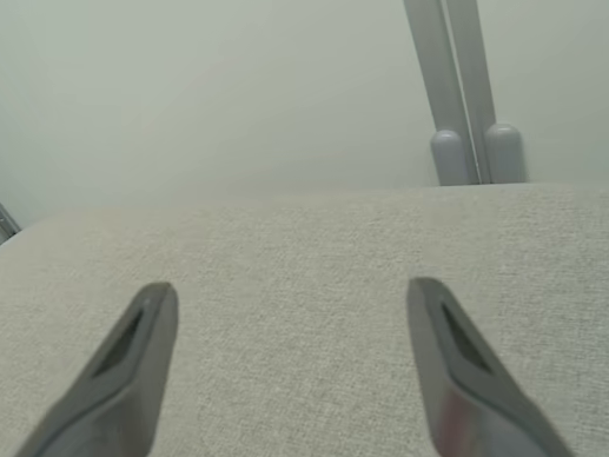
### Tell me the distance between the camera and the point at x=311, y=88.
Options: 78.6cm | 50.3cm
78.6cm

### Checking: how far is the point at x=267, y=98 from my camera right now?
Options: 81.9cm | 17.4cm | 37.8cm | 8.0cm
81.9cm

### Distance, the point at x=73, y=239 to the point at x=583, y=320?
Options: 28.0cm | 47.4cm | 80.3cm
47.4cm

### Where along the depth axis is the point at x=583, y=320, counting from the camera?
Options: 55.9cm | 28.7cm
28.7cm

